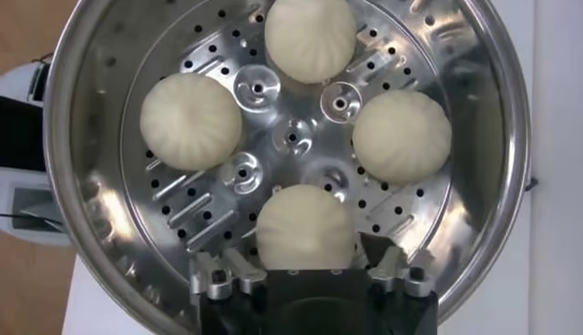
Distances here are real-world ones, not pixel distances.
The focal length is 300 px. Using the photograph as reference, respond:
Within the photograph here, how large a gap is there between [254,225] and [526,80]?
0.440 metres

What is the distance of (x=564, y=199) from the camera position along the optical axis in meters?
0.399

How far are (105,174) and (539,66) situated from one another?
549mm

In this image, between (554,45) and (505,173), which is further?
(554,45)

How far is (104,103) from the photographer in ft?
0.726

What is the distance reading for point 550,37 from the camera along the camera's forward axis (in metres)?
0.418

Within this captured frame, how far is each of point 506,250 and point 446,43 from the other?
12.10 inches

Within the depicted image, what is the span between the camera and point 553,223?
1.298ft

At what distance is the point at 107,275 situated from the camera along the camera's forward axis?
165 mm

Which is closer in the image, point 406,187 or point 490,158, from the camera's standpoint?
point 490,158

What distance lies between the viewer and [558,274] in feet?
1.259

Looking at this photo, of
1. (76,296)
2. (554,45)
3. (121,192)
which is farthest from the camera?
(554,45)

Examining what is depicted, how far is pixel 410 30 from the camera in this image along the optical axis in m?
0.254

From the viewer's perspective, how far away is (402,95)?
0.224 m

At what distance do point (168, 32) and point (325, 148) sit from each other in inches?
6.59

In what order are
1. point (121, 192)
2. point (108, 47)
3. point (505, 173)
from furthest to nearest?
1. point (121, 192)
2. point (108, 47)
3. point (505, 173)

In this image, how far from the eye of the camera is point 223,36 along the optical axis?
0.261m

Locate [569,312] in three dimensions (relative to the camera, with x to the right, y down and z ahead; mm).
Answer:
(346, 175, 374)

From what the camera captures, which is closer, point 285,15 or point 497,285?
point 285,15

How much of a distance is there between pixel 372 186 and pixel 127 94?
0.711 feet

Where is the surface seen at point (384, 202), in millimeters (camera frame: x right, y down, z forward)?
(77, 25, 255)

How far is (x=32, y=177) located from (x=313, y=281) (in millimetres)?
1020

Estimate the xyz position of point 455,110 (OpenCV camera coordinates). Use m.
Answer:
(0.130, -0.050, 0.239)
